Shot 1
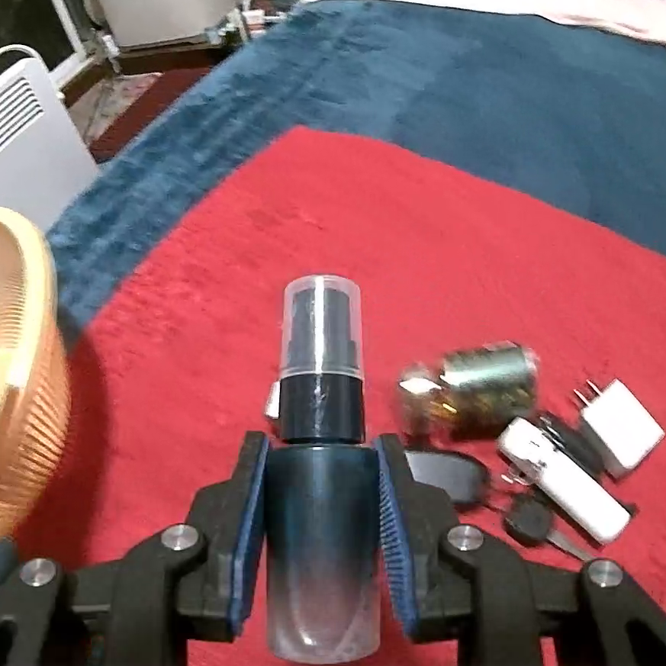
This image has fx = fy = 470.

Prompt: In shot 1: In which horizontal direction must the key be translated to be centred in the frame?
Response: left

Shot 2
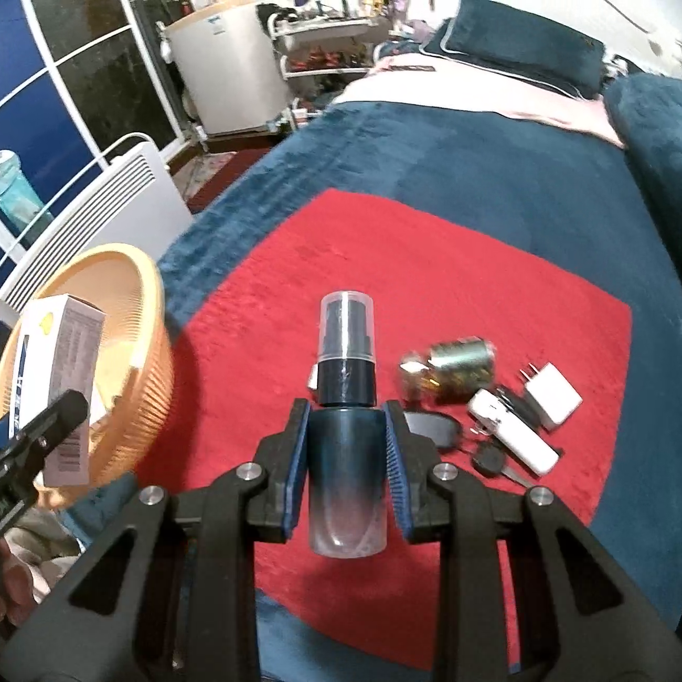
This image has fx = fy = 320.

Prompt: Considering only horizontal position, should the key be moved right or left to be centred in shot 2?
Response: left

